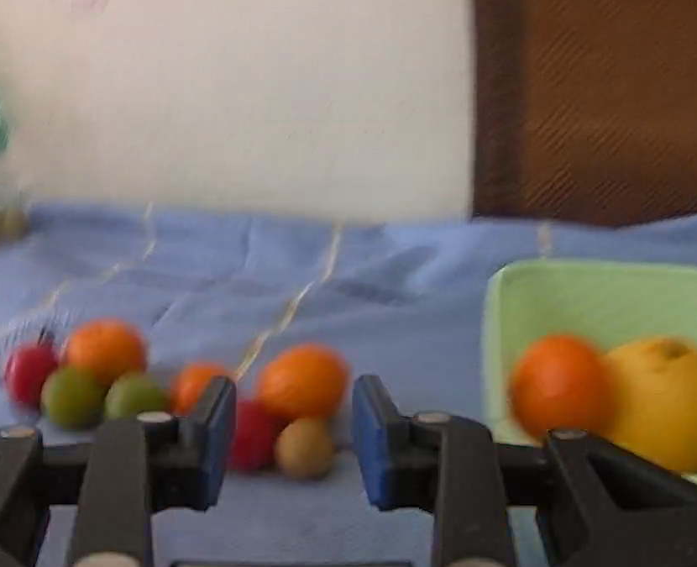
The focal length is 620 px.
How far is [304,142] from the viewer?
47.4cm

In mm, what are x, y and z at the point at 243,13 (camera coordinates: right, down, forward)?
(-78, -205, 443)

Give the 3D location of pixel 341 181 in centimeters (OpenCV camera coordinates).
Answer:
(-0.5, -7.8, 48.0)

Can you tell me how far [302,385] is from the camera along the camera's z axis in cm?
24.5

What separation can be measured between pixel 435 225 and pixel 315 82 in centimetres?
13.9

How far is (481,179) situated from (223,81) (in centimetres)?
21.2

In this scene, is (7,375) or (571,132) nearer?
(7,375)

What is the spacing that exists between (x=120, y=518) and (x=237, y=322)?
11.32 inches

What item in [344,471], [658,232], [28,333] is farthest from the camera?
[658,232]

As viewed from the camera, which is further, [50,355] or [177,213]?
[177,213]

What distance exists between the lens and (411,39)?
1.397 feet

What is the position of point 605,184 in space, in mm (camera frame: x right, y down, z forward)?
(184, -67, 416)

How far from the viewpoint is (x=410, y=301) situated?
1.261ft

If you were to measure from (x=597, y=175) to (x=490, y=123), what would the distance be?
85 mm

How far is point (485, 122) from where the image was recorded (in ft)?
1.384

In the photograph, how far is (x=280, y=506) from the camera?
0.214 m

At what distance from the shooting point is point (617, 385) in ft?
0.644

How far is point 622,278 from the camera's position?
0.290 metres

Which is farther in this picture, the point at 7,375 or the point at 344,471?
the point at 7,375

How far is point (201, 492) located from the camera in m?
0.092

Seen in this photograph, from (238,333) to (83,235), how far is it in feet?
0.776

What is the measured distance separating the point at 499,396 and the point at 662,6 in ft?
1.061

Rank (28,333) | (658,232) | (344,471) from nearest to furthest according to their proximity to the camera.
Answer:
(344,471) → (28,333) → (658,232)
